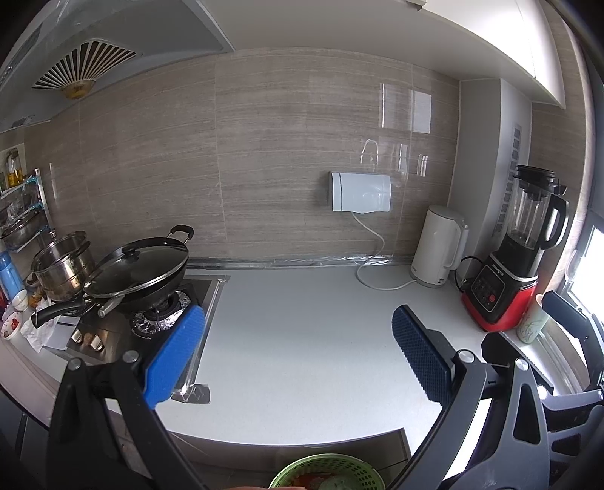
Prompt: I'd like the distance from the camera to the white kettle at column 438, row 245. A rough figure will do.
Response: 63 centimetres

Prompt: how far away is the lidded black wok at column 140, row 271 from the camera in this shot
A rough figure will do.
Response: 44 centimetres

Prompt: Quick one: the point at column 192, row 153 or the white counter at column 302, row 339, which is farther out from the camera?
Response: the point at column 192, row 153

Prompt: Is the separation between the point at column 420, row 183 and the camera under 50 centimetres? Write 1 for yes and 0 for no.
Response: 0

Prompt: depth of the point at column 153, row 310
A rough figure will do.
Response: 52 centimetres

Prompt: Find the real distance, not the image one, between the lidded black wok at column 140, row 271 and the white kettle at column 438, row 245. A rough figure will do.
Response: 82 centimetres

